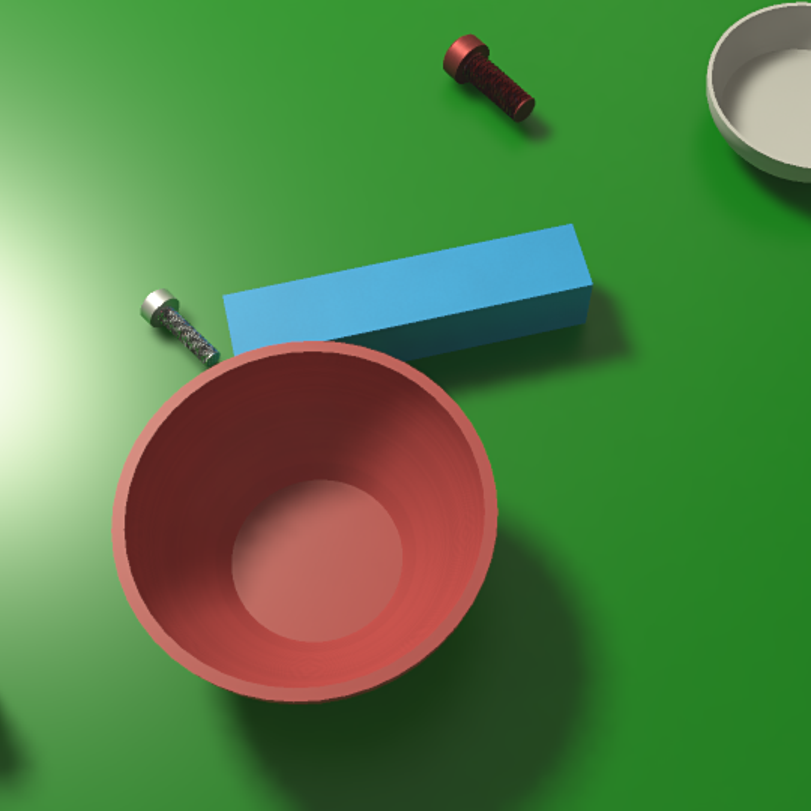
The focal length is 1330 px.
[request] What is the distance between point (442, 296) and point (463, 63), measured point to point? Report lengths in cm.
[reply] 9.7 centimeters
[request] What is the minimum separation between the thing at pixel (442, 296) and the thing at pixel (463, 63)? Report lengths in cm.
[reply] 5.4 centimeters
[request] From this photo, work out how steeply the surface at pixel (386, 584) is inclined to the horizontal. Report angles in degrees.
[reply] 1°
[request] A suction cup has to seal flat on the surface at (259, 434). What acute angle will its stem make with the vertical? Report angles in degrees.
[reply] 53°
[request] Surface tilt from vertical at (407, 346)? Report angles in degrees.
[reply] 0°
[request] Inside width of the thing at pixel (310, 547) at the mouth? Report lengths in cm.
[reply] 9.1 centimeters
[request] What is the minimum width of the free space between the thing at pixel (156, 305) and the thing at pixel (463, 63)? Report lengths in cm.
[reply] 12.1 centimeters
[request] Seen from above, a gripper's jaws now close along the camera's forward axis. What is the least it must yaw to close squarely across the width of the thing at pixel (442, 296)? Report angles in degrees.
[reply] 13°
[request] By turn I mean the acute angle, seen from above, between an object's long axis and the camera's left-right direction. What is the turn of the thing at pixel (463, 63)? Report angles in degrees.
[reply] 49°
